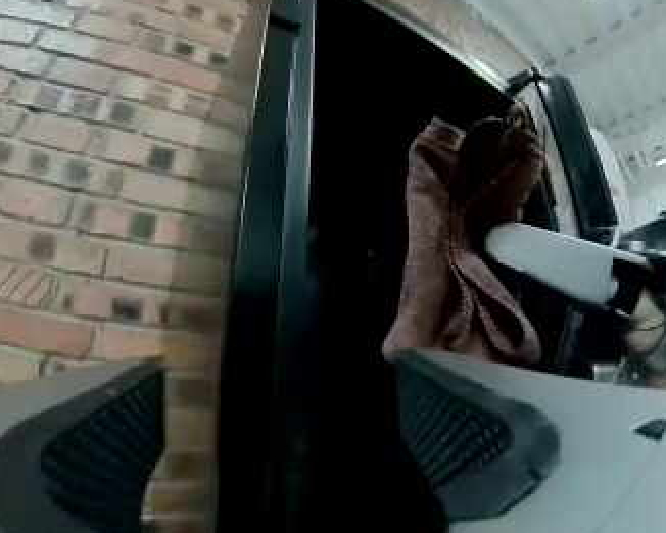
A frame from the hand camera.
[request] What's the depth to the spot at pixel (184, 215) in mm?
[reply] 442
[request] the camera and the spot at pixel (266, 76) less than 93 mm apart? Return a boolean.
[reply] False
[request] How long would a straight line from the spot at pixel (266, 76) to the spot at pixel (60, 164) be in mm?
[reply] 420
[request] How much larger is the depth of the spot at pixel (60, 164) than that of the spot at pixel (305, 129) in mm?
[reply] 188
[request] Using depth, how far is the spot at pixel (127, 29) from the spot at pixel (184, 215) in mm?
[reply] 388
